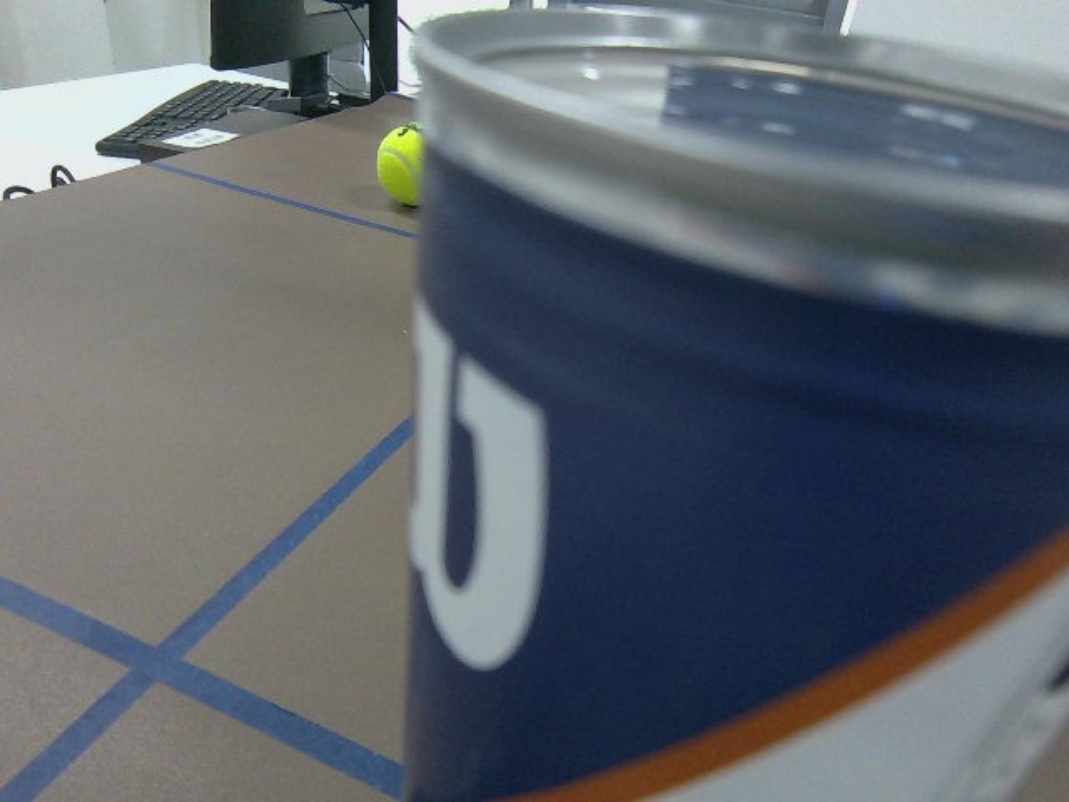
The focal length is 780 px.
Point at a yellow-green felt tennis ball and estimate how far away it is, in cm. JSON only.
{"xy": [398, 162], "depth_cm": 62.8}
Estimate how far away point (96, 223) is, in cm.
55.3
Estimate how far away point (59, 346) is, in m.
0.411
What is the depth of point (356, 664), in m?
0.263
